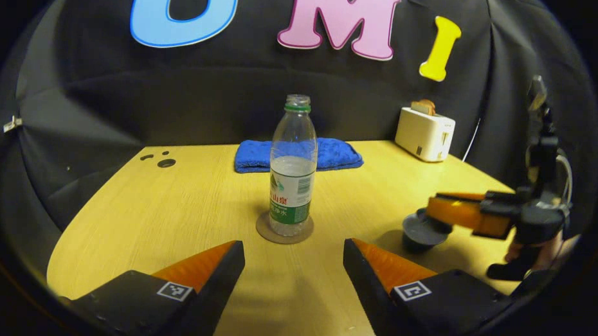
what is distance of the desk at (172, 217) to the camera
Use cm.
Roughly 29.1 centimeters.
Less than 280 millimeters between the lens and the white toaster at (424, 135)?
No
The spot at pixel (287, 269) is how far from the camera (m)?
Close to 0.236 meters.
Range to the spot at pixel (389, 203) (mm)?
381 millimeters or so.
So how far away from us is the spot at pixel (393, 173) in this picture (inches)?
I'd say 19.7 inches.
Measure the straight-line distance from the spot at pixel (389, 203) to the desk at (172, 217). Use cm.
It's about 39.8 centimeters.
